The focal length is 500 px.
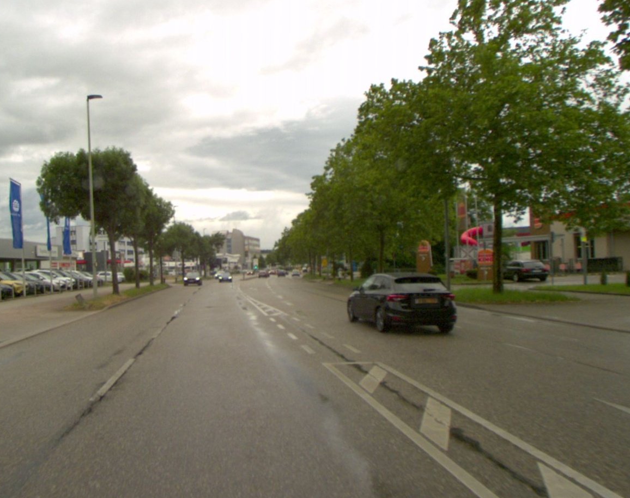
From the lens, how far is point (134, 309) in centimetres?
2105

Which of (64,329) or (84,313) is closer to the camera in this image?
(64,329)

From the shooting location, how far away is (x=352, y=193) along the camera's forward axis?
3747 cm

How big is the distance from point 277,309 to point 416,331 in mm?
10119

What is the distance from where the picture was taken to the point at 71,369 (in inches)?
322

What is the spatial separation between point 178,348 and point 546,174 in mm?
16092

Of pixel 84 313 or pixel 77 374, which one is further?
pixel 84 313

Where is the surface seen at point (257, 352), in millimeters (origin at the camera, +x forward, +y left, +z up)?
(9993, 1258, -2110)

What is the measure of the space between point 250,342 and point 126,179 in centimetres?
1870

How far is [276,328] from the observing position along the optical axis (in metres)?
14.1

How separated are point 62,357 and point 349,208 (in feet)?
87.9

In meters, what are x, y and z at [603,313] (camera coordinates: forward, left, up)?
(17.76, -8.74, -2.09)

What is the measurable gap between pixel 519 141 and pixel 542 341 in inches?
520

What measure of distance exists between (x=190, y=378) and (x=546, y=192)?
1742cm

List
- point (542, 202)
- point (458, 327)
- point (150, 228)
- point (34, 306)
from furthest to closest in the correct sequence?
point (150, 228) → point (34, 306) → point (542, 202) → point (458, 327)

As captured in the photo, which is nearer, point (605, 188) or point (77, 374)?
point (77, 374)

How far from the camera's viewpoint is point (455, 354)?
33.6ft

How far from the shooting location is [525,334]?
44.6 ft

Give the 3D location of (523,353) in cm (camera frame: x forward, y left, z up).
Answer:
(1043, -381, -203)

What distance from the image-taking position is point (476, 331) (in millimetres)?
10865

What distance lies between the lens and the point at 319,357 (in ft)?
30.9

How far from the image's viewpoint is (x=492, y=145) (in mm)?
18162

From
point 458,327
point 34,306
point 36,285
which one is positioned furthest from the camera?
point 36,285
